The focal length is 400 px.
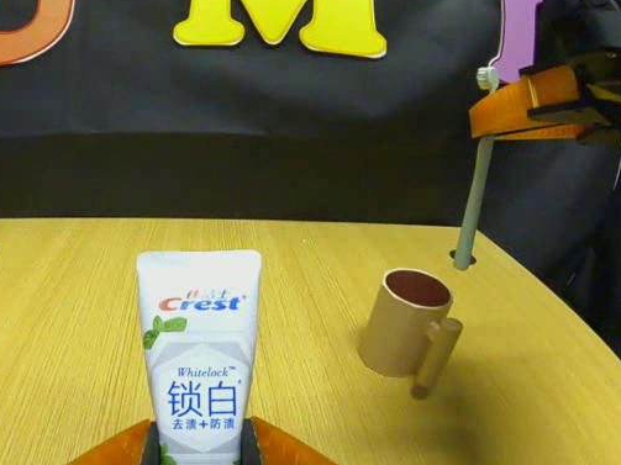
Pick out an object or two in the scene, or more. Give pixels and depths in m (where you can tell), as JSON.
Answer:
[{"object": "tan cup", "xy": [401, 336], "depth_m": 0.363}, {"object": "pale toothbrush", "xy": [472, 195]}, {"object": "white toothpaste tube", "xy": [198, 355], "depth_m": 0.115}]

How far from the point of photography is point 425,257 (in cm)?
65.2

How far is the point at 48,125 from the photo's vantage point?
49.2 centimetres

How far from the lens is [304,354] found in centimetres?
39.1

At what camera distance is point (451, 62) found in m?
0.623

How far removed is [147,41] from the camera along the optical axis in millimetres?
489

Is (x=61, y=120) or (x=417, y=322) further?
(x=61, y=120)

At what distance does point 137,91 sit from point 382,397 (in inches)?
21.93

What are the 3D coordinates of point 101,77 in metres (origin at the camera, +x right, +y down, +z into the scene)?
(-0.291, -0.276, 0.490)

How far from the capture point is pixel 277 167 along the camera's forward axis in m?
0.639

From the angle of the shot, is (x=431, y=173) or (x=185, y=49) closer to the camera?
(x=185, y=49)

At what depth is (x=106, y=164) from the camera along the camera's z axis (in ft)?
1.812

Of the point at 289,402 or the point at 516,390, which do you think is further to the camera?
the point at 516,390

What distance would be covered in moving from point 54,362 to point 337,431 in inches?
10.91

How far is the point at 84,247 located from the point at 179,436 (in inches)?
19.74

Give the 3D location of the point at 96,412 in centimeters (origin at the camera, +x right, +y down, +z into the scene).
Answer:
(-17.2, 17.2, 26.2)

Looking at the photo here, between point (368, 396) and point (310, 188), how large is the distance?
1.384 ft

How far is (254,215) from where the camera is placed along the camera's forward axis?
671 mm
